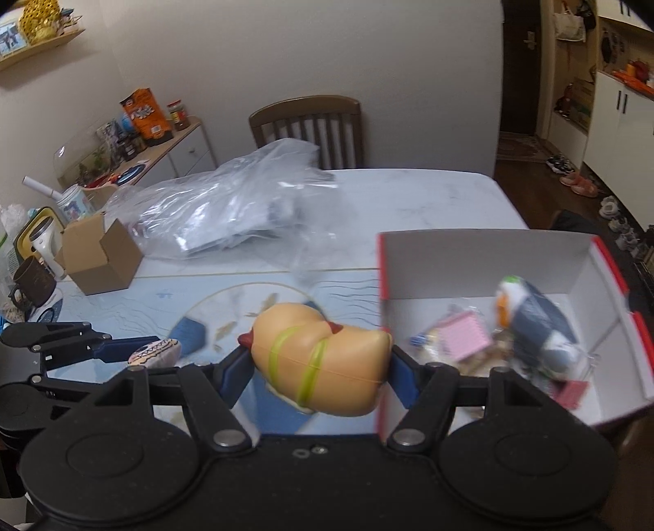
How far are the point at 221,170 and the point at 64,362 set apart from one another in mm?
483

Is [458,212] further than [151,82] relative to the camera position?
No

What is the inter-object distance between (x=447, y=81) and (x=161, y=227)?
1.116 meters

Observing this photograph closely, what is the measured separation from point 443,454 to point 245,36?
1.308 m

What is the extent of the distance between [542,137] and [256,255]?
3.102 m

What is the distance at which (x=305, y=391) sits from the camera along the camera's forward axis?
11.4 cm

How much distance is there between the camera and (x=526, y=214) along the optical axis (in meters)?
1.562

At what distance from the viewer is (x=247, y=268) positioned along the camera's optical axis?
464 mm

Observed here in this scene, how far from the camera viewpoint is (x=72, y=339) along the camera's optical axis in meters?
0.168

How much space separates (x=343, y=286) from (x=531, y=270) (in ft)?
0.818

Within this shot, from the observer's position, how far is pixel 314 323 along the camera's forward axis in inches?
4.82

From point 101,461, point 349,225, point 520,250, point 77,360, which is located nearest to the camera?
point 101,461

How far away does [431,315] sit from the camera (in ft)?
1.147

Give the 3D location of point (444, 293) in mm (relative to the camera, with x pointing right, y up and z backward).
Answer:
(153, -17, -356)

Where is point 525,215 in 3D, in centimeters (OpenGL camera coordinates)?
(128.0, 40.0, -155.9)

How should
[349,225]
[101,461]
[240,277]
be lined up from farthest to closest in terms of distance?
[349,225] > [240,277] > [101,461]

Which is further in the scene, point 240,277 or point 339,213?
point 339,213

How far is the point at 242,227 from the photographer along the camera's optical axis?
0.434 meters

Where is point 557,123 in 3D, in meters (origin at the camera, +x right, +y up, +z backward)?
(2.131, 1.403, -1.836)

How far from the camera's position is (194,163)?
3.729 feet

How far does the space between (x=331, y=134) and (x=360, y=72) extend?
0.292 meters

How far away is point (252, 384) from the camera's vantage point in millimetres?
329

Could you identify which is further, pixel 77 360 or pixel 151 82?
pixel 151 82
